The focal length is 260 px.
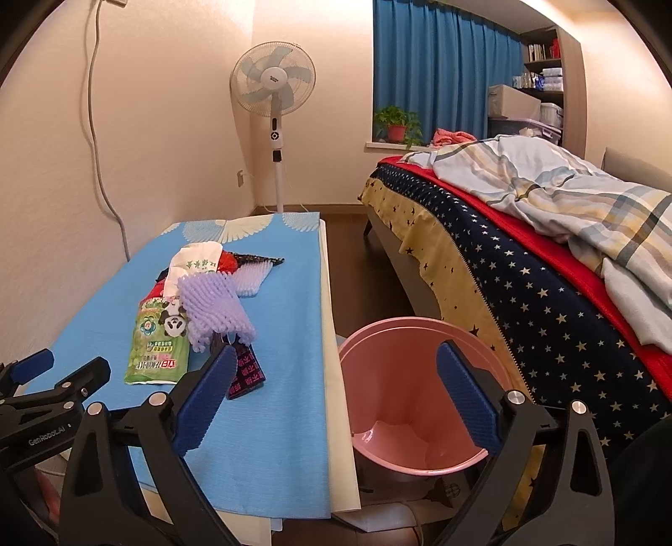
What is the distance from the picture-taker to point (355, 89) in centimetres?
128.4

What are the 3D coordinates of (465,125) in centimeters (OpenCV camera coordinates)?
(121.5, -141.2, 189.5)

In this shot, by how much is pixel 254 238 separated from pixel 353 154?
120.6 centimetres

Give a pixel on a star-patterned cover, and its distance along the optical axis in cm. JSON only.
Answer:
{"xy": [525, 273], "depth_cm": 25.0}

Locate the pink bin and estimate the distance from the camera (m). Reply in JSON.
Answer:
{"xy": [420, 378], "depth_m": 0.413}

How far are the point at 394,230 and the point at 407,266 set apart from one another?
0.173 metres

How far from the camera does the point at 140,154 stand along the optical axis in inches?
17.86

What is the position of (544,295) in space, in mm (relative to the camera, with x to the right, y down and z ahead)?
(232, 22, 218)

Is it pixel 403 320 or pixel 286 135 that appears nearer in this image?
pixel 403 320

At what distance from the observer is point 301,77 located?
101.1 cm

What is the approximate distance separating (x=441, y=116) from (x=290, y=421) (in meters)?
2.466

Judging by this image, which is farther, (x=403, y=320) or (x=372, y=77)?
(x=372, y=77)

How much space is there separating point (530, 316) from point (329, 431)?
0.253 m

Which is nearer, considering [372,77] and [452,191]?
[452,191]

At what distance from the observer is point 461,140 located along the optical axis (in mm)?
1497

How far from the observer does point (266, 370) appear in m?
0.257

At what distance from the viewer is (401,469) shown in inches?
7.34

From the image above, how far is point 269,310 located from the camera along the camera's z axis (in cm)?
34.8

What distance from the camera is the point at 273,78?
0.942 metres
